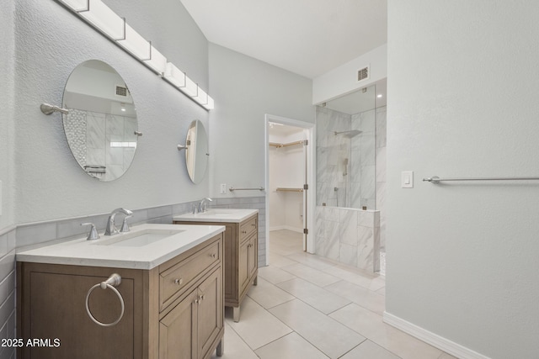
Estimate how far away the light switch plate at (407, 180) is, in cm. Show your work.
Endpoints: (407, 170), (407, 188)
Actual size ~ 13.4 cm
Size in pixels = 188 - 170 = 18 px
Focal length ~ 230 px
Depth = focal length * actual size / size in pixels = 230 * 13.4 / 18 = 171.2 cm
